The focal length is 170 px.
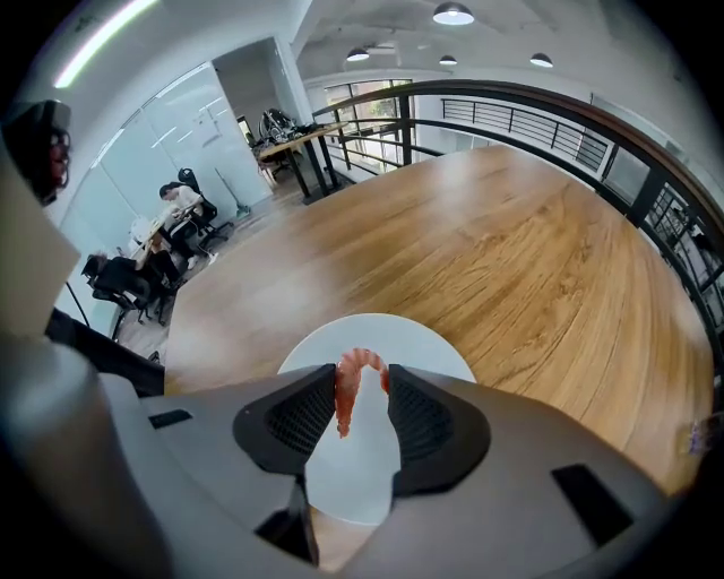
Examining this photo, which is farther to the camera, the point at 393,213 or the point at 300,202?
the point at 300,202

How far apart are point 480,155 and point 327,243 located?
1.447ft

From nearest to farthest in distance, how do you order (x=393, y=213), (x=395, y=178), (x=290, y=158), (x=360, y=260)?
(x=360, y=260), (x=393, y=213), (x=395, y=178), (x=290, y=158)

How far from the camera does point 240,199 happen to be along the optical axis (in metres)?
2.139

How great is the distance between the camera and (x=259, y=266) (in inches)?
8.53

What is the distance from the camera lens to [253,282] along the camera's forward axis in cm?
20.1

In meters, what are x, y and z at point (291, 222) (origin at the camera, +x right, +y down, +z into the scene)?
(-0.118, -0.105, 0.263)

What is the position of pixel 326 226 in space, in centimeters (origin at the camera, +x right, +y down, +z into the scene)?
(-5.1, -8.3, 23.2)

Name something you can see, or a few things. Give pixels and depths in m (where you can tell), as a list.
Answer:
- table (510,249): 0.150 m
- shrimp (343,396)
- plate (436,346)

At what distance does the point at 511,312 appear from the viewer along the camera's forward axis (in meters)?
0.118

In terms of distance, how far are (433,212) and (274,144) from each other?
6.313ft

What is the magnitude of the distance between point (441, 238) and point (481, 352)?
4.88 inches

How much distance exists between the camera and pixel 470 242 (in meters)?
0.166

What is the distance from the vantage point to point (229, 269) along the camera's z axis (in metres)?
0.232

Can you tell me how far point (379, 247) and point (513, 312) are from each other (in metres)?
0.146

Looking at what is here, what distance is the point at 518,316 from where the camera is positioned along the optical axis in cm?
11.4

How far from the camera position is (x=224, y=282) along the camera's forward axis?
217 mm

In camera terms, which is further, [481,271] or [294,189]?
[294,189]
